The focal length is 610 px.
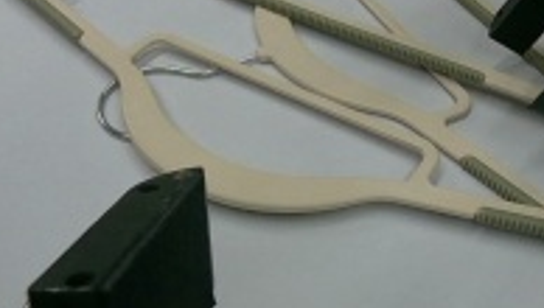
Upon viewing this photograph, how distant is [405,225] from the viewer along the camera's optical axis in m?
0.228

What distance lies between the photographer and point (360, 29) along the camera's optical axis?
307 mm

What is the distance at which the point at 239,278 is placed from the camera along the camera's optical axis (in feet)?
0.714

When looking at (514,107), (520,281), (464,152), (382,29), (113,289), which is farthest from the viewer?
(382,29)

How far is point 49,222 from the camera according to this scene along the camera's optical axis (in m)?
0.241

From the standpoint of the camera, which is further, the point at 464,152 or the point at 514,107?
the point at 514,107

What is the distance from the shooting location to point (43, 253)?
0.761 ft

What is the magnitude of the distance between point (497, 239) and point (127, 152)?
6.05 inches

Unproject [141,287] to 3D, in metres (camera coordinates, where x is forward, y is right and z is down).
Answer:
(0.078, -0.016, 0.016)

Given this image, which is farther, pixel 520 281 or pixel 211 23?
pixel 211 23

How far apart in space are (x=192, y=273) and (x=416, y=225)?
0.151 metres

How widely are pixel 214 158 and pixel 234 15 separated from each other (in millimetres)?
104

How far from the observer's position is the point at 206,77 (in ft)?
0.968

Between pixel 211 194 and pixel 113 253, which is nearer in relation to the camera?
pixel 113 253

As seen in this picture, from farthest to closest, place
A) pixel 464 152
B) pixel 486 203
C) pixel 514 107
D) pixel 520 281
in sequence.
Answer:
pixel 514 107 → pixel 464 152 → pixel 486 203 → pixel 520 281

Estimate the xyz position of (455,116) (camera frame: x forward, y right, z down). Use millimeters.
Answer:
(266, 83, -17)

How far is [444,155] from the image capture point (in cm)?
25.2

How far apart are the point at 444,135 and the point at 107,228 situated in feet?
0.651

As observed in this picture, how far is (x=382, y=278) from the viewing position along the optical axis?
8.38 inches

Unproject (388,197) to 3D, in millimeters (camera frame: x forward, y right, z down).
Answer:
(235, 46, 17)

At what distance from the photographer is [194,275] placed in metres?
0.094

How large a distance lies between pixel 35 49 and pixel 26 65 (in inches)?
0.51

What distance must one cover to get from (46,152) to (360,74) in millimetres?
141
